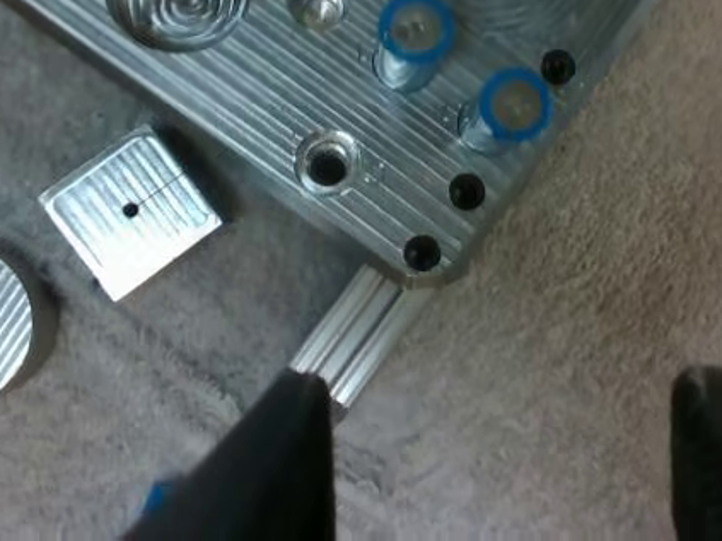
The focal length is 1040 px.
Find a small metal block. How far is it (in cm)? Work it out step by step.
Position in the image: (128, 209)
Edge pixels: (76, 250), (183, 171)
Size in the image = √((183 - 76)² + (250 - 171)²) = 133 px
Actual size ≈ 3.9 cm
Distance from the camera = focal length × actual size / size in the image = 1040 × 3.9 / 133 = 30.5 cm
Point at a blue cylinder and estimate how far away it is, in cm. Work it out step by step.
Position in the image: (417, 28)
Edge pixels: (379, 37), (451, 47)
Size in the image = √((451 - 379)² + (47 - 37)²) = 73 px
Actual size ≈ 1.8 cm
Distance from the camera = focal length × actual size / size in the image = 1040 × 1.8 / 73 = 25.6 cm
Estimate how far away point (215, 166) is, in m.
0.35
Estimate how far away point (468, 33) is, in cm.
30.2
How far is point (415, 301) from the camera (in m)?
0.33
